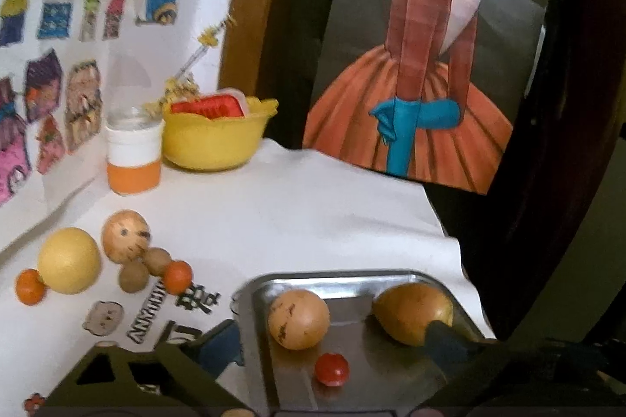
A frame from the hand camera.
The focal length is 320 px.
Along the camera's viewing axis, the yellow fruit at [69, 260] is 20.2 centimeters out.
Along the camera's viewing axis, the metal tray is 28.7 centimeters out.
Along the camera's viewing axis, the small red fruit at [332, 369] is 21.2 centimeters out.
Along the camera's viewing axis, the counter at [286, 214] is 41.4 centimeters out.
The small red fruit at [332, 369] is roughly 2.5 centimeters across.
